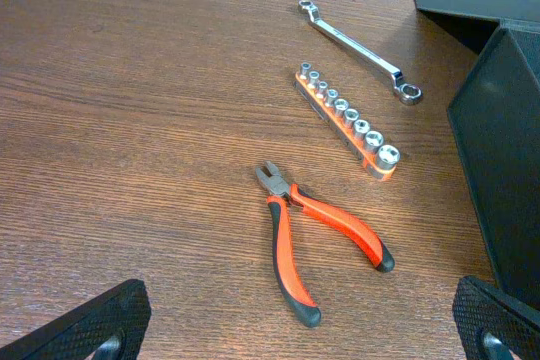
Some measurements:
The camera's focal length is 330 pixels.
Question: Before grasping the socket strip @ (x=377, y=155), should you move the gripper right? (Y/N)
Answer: Y

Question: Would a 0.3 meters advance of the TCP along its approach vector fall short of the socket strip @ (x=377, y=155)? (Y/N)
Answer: N

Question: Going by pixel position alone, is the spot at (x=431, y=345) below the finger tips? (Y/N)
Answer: Y.

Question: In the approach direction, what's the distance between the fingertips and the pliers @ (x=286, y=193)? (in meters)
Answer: 0.119 meters forward.

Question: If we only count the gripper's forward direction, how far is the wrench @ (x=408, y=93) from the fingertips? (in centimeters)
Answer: Still 22.4 centimeters.

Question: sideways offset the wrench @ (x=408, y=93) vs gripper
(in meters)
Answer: Maybe 0.094 meters right.

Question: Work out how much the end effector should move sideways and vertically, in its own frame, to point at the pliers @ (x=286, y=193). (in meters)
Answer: The gripper should go 0.011 meters left and 0.030 meters down.

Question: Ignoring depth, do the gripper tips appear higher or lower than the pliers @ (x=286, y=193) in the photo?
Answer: The gripper tips are lower in the photo.

